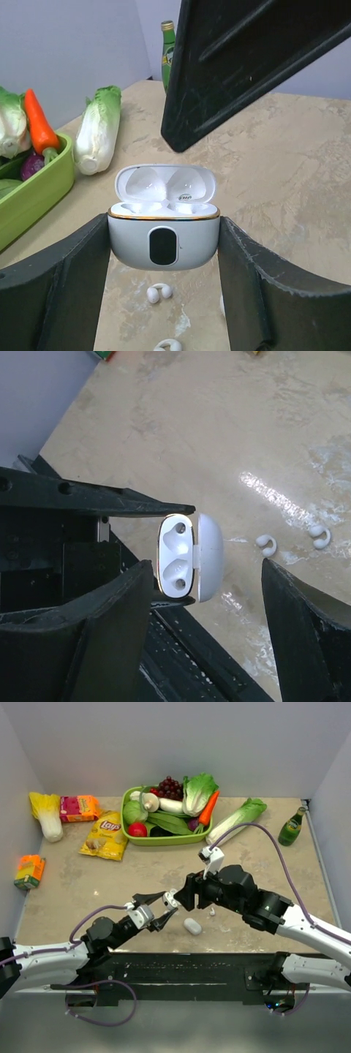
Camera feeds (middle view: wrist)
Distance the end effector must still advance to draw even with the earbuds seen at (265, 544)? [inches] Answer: 5.3 inches
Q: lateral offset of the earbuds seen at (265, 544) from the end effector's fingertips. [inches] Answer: right: 2.8 inches
